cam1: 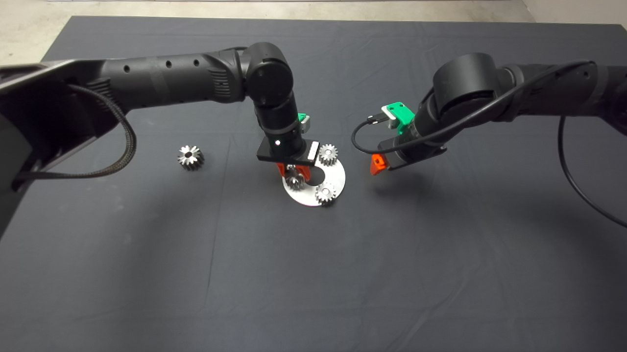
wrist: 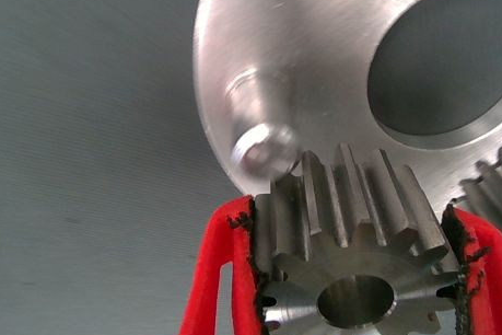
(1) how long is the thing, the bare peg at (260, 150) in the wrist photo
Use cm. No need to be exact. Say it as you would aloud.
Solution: Three centimetres.
